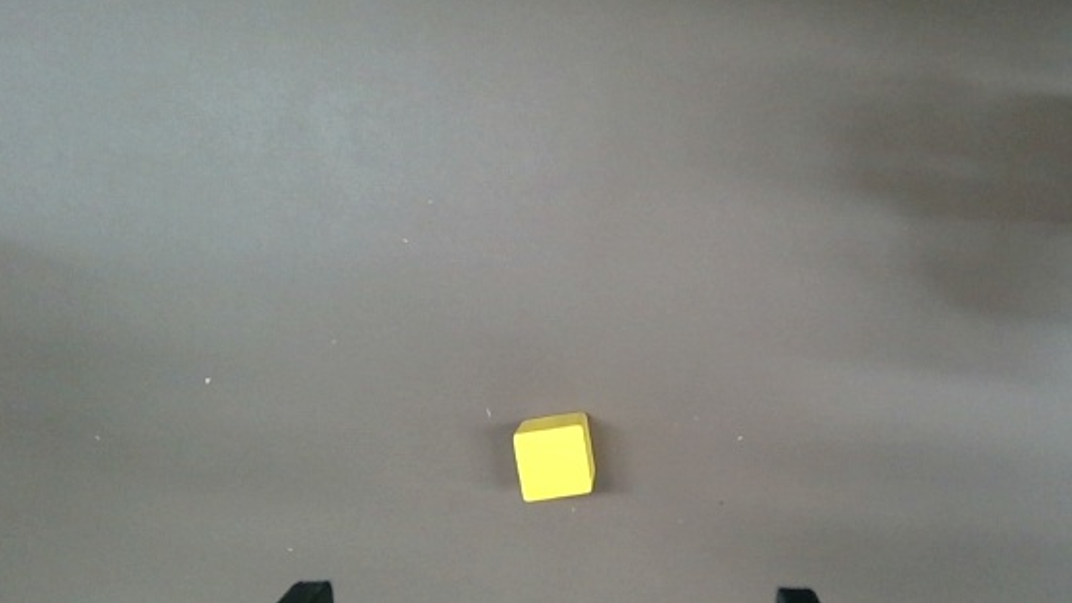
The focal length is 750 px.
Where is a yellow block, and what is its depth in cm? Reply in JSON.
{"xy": [553, 446], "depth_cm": 52.6}
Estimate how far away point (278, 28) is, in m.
0.548
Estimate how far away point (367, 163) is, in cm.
55.5
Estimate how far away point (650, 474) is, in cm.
57.0
